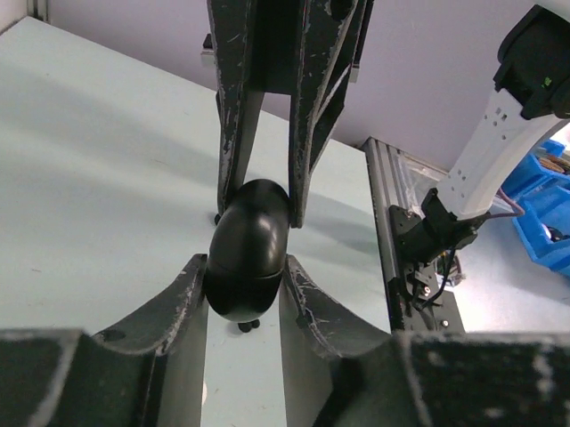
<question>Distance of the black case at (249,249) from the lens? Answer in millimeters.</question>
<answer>121</answer>
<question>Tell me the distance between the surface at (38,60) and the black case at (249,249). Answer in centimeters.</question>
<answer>66.4</answer>
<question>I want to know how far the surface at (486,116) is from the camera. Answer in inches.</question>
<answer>18.7</answer>
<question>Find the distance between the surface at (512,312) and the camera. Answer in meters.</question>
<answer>0.720</answer>
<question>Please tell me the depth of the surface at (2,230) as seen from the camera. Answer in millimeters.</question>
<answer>402</answer>
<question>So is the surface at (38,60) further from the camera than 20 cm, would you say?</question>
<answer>yes</answer>
